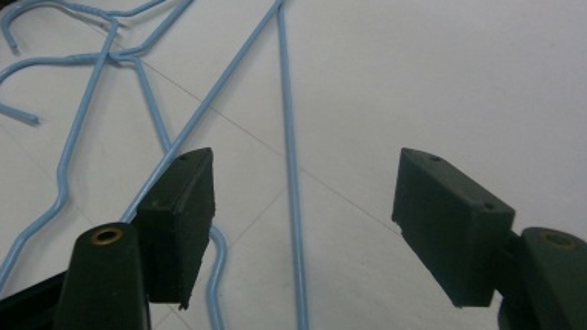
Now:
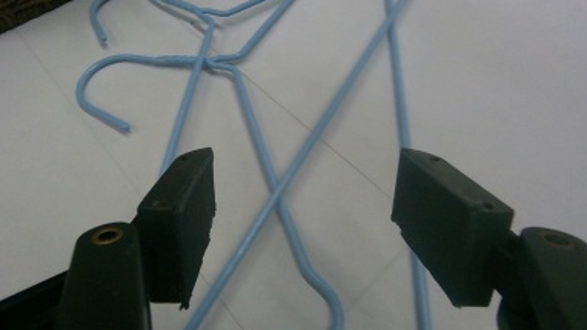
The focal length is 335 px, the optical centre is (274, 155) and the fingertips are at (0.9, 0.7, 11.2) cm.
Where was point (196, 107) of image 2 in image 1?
[102, 96]
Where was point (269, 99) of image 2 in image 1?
[169, 82]
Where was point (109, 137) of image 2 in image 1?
[19, 130]
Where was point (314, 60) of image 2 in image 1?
[211, 45]
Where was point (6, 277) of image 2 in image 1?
out of view
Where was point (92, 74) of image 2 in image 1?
[4, 78]
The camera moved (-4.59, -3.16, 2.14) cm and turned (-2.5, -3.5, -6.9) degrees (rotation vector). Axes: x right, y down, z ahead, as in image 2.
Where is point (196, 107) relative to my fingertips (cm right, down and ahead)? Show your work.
Match in image 1: (102, 96)
Lens distortion: small
Without the rotation = (102, 96) rotated by (2.5, 3.5, 6.9) degrees = (134, 64)
Disparity in x = 134 - 196 = -62 px
Pixels from centre = 134 - 274 = -140 px
Depth = (focal length · move right - pixels from centre · move ahead) / disparity = (335 · (-4.59) - (-140) · 2.14) / (-62) = (-1537.65 - (-299.6)) / (-62) = -1238.05 / (-62) = 20.0 cm
Right of the camera = (x - centre x) · depth / focal length = (196 - 274) · 20.0 / 335 = -4.7 cm
Down from the camera = (y - centre y) · depth / focal length = (107 - 155) · 20.0 / 335 = -2.9 cm
From the fingertips = (right, down, depth) - fingertips = (-4.7, -2.9, 20.0) - (0.9, 0.7, 11.2) = (-5.6, -3.6, 8.8) cm
Between the fingers? no
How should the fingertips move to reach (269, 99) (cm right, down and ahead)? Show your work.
Match in image 1: (169, 82)
Lens distortion: small
Without the rotation = (169, 82) rotated by (2.5, 3.5, 6.9) degrees = (200, 57)
Disparity in x = 200 - 269 = -69 px
Pixels from centre = 200 - 274 = -74 px
Depth = (focal length · move right - pixels from centre · move ahead) / disparity = (335 · (-4.59) - (-74) · 2.14) / (-69) = (-1537.65 - (-158.36)) / (-69) = -1379.29 / (-69) = 20.0 cm
Right of the camera = (x - centre x) · depth / focal length = (269 - 274) · 20.0 / 335 = -0.3 cm
Down from the camera = (y - centre y) · depth / focal length = (99 - 155) · 20.0 / 335 = -3.3 cm
From the fingertips = (right, down, depth) - fingertips = (-0.3, -3.3, 20.0) - (0.9, 0.7, 11.2) = (-1.2, -4.0, 8.8) cm
Between the fingers? no
